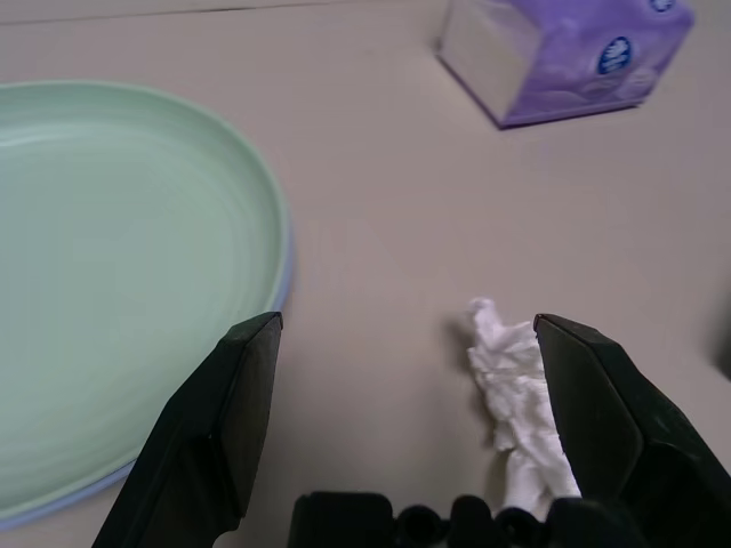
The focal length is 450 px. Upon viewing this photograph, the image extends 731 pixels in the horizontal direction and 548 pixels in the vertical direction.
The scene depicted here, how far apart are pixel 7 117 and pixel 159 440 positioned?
223 mm

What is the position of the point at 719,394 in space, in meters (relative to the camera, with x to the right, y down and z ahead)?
(0.154, 0.050, 0.192)

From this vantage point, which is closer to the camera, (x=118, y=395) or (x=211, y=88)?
(x=118, y=395)

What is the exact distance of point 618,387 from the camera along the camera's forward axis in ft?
0.267

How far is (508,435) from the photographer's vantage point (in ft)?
0.533

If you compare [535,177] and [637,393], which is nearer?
[637,393]

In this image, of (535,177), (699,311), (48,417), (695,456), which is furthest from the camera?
(535,177)

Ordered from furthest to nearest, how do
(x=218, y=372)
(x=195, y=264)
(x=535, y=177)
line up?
(x=535, y=177), (x=195, y=264), (x=218, y=372)

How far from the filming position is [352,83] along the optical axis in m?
0.298

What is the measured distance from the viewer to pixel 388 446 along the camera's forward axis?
0.166 metres

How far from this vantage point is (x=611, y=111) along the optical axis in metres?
0.310

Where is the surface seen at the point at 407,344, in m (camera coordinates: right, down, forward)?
(0.018, 0.028, 0.191)

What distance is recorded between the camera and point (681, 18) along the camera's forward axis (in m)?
0.266

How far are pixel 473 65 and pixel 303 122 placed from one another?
12.0 centimetres

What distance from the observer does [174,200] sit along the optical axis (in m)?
0.204

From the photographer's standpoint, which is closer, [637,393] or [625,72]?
[637,393]

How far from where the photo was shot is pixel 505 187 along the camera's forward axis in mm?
255

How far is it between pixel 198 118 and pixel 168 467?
0.186 metres

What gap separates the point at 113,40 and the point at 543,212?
302mm

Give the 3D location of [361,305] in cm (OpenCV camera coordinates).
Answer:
(-0.2, 1.2, 20.0)

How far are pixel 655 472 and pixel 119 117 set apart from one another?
9.84 inches

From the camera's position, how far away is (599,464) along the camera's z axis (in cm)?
8.4

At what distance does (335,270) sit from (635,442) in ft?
0.499
